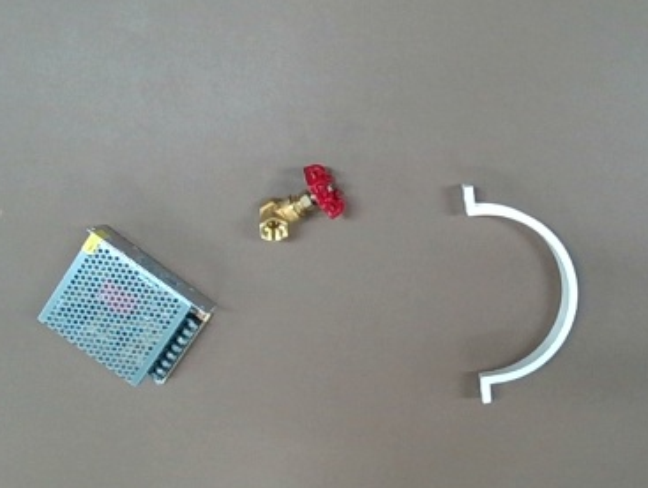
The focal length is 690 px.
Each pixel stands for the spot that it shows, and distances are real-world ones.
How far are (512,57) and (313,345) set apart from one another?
0.315 m

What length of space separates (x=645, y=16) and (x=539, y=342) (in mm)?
297

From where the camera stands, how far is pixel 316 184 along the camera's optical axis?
0.582 meters

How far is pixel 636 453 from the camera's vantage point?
630 mm

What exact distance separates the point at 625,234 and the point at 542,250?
7.5 centimetres

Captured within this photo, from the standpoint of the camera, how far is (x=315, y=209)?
0.630 m

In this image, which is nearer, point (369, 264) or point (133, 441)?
point (369, 264)

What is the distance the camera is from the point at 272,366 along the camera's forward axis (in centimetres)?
65.3

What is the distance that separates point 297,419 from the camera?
2.159 feet

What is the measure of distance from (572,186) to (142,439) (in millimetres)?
477

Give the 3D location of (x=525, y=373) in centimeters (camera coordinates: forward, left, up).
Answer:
(60.6, -18.2, -11.8)

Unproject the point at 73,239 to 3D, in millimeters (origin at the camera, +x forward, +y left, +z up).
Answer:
(656, 236, 3)

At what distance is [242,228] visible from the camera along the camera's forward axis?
0.639m

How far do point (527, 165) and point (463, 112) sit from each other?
74 mm

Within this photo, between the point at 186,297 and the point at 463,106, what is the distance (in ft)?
0.981

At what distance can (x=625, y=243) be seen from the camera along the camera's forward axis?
1.991 ft

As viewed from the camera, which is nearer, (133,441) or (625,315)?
(625,315)

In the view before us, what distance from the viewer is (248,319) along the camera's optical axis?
65.0 centimetres

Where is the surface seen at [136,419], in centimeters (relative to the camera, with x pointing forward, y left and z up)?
(67.3, 18.5, -17.4)

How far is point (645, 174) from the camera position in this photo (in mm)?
598

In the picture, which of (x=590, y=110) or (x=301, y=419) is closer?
(x=590, y=110)
